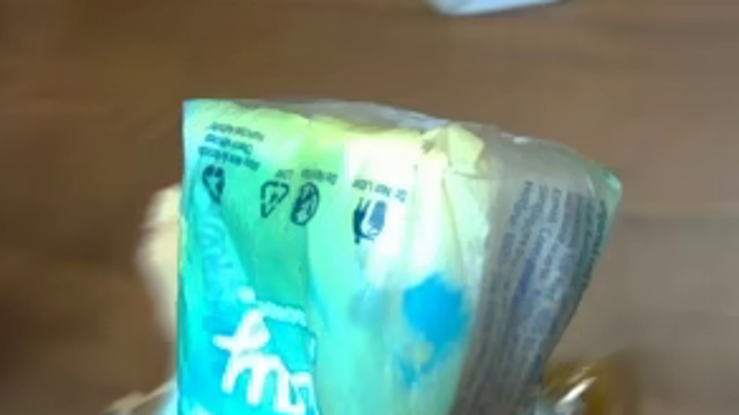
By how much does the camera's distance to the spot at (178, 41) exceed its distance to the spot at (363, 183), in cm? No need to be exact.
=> 52 cm behind.
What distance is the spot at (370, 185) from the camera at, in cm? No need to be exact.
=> 8 cm, roughly.
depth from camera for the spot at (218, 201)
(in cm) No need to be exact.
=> Around 10 cm.
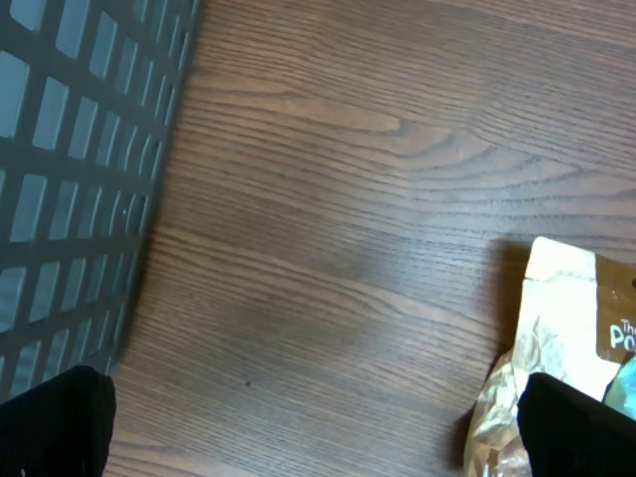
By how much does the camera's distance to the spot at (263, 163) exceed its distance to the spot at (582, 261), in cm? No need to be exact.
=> 5 cm behind.
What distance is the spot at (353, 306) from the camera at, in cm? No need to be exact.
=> 31 cm, roughly.
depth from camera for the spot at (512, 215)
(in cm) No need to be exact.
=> Around 31 cm.
